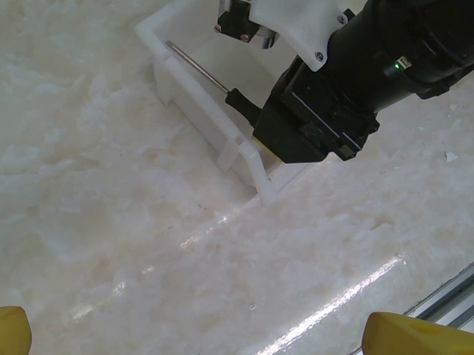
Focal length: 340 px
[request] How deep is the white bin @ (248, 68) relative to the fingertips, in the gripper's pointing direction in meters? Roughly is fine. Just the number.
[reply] 0.31
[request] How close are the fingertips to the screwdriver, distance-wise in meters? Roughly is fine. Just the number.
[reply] 0.23
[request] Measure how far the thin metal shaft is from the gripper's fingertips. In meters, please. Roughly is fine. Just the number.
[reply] 0.26
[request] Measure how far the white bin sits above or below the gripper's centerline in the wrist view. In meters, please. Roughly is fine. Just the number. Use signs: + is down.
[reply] -0.05
